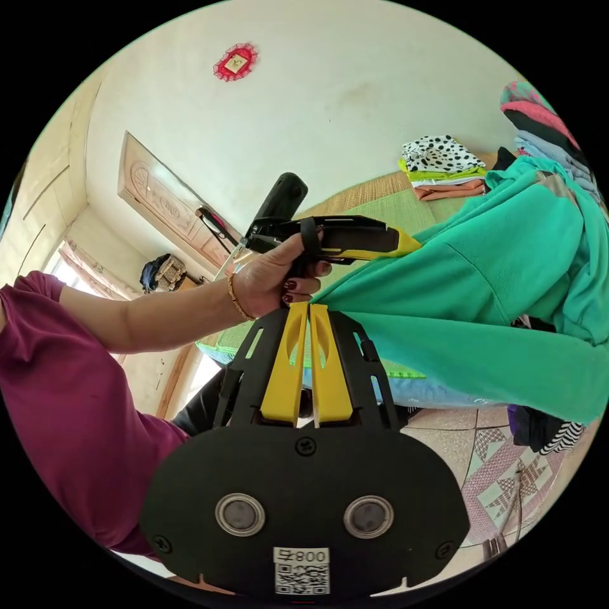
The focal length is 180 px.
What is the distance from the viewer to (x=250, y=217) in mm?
1266

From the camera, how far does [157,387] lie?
7.023 ft

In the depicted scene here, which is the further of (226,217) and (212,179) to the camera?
(226,217)

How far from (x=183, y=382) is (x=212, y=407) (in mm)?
2479

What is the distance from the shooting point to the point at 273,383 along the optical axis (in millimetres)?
69

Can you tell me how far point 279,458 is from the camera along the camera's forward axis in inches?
1.61

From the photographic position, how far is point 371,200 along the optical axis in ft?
2.258

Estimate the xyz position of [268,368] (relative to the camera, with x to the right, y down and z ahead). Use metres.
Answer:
(-0.016, 0.026, 0.075)

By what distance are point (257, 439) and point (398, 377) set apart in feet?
1.032

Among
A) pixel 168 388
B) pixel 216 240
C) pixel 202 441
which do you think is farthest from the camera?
pixel 168 388

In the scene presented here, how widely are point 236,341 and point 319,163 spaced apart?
3.343 feet

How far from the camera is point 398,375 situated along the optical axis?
0.931 feet

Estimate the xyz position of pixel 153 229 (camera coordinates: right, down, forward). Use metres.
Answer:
(-1.931, -1.006, 1.649)

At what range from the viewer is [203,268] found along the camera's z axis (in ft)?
6.991

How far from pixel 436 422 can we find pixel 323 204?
1.254 m

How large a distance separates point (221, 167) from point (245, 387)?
4.746 feet

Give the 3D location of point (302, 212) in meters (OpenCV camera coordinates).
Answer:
(-0.008, -0.644, 1.091)

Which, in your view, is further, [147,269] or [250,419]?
[147,269]

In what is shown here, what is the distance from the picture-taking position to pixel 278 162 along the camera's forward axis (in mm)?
853

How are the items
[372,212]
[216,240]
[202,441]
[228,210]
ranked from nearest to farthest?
1. [202,441]
2. [372,212]
3. [228,210]
4. [216,240]

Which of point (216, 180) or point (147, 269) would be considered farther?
point (147, 269)

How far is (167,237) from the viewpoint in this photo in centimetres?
172.3

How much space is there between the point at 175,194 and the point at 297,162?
1.253 metres
